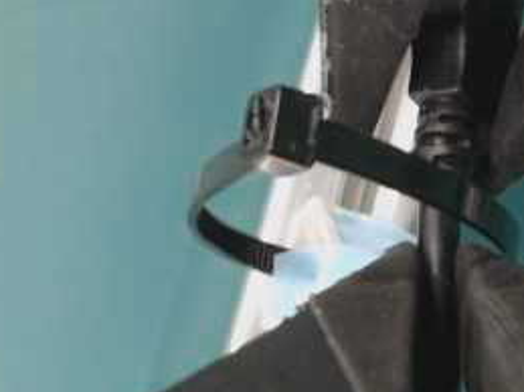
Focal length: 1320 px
Taking depth into account, point (183, 315) and point (231, 128) are 3.6cm apart.
The camera is separated from point (255, 61) by 24.3cm.
Between point (76, 332) and point (399, 271), the lens is nearest to point (399, 271).
